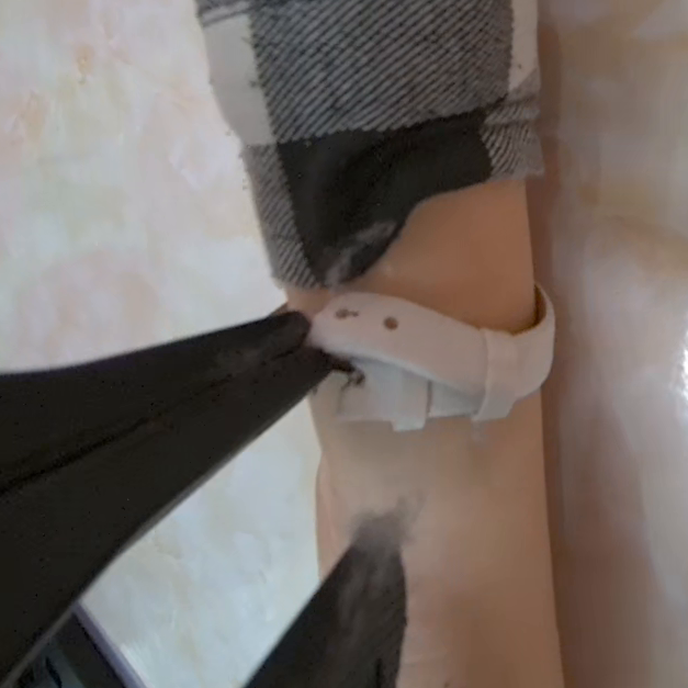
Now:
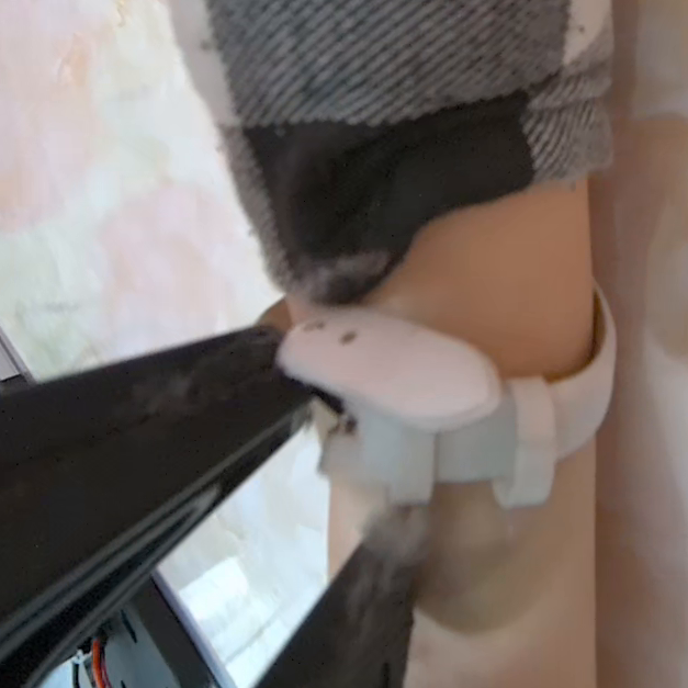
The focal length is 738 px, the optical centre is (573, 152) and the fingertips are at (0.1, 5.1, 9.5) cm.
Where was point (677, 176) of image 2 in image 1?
[557, 184]
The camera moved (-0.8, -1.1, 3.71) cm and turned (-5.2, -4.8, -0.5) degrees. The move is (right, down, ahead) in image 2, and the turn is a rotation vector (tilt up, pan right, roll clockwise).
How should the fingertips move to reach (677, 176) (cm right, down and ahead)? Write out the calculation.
In image 1: (557, 184)
Lens distortion: small
Without the rotation = (557, 184) rotated by (5.2, 4.8, 0.5) degrees = (619, 117)
Disparity in y = 117 - 176 = -59 px
Pixels from centre = 117 - 152 = -35 px
Depth = (focal length × move down - pixels from centre × move ahead) / disparity = (738 × (-1.1) - (-35) × 3.71) / (-59) = (-811.8 - (-129.85)) / (-59) = -681.95 / (-59) = 11.6 cm
Right of the camera = (x - centre x) × depth / focal length = (677 - 573) × 11.6 / 738 = 1.6 cm
Down from the camera = (y - centre y) × depth / focal length = (176 - 152) × 11.6 / 738 = 0.4 cm
From the fingertips = (right, down, depth) - fingertips = (1.6, 0.4, 11.6) - (0.1, 5.1, 9.5) = (1.5, -4.7, 2.1) cm
Between the fingers? no
